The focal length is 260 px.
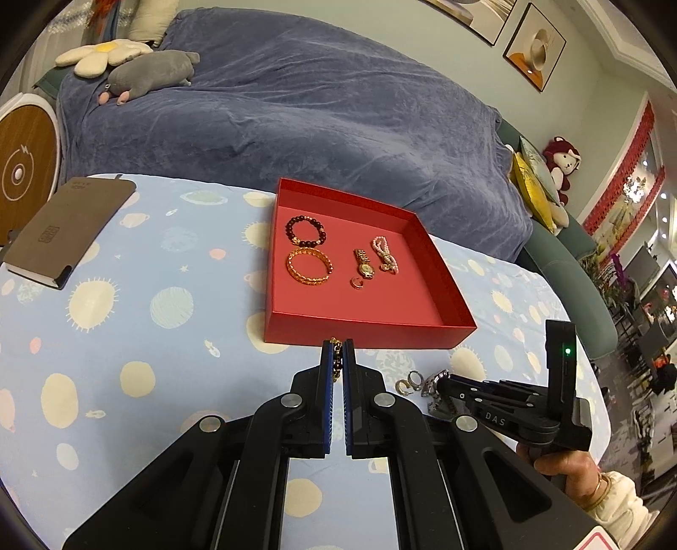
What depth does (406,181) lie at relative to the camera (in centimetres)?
85.3

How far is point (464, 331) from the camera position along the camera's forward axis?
0.925 feet

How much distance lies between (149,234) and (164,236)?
0.022m

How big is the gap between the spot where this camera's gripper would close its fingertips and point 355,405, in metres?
0.051

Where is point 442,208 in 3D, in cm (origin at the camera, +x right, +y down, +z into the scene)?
(39.8, -29.6, 93.7)

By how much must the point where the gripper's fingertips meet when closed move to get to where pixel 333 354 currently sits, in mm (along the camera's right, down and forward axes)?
(-3, -4, -16)

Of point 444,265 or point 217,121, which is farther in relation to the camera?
point 217,121

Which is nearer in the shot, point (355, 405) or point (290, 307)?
point (355, 405)

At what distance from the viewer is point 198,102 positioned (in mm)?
621

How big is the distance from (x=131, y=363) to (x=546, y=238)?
5.568 ft

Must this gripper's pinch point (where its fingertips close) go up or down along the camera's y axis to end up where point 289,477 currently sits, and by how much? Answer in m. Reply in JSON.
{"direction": "down", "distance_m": 0.113}

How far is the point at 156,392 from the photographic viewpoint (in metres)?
0.161

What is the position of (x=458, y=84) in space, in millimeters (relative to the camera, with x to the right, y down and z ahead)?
(733, -1237, 1145)

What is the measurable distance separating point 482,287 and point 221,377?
464 millimetres

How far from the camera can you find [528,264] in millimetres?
1093

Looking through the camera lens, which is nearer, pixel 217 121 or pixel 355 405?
pixel 355 405

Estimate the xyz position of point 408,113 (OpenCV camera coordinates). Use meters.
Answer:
(0.336, -0.835, 1.050)

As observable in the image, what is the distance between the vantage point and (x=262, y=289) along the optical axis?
0.273 metres

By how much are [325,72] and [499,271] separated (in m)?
1.057

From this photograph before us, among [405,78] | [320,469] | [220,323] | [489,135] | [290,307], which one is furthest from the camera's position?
[489,135]

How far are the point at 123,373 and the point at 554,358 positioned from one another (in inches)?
13.66

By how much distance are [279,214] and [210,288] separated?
0.168 meters

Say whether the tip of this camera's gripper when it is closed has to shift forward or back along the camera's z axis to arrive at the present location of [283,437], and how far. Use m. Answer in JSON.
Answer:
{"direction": "back", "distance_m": 0.065}

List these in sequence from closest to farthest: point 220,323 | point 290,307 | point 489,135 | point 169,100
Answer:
point 220,323
point 290,307
point 169,100
point 489,135

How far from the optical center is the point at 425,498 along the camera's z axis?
0.135ft

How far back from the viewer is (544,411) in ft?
0.476

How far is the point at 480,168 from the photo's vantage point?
1.165 metres
